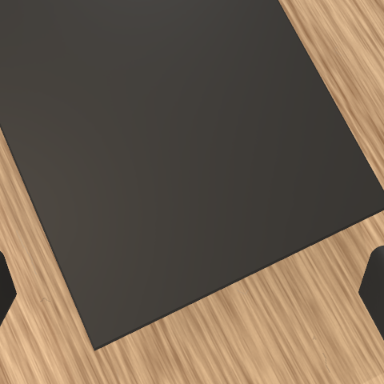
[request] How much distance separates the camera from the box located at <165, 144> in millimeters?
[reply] 105 mm
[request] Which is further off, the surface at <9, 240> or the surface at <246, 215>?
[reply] The surface at <9, 240>
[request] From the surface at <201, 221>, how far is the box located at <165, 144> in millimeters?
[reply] 24 mm
